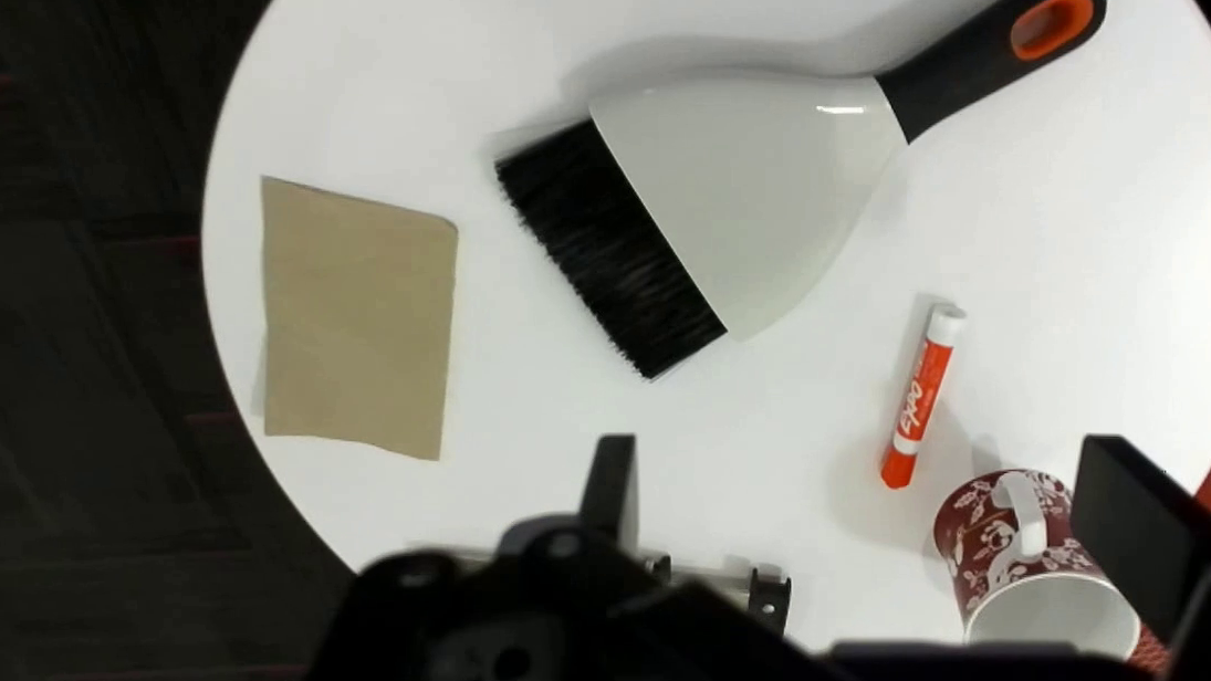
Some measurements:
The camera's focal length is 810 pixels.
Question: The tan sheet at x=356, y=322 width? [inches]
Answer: 4.3 in

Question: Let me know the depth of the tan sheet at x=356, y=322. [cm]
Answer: 47.2 cm

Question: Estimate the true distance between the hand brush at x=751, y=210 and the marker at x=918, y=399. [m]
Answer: 0.149 m

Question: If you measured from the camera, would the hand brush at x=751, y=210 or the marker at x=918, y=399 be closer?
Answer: the hand brush

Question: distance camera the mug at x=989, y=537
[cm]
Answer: 45.5 cm

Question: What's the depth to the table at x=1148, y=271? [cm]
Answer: 43.3 cm

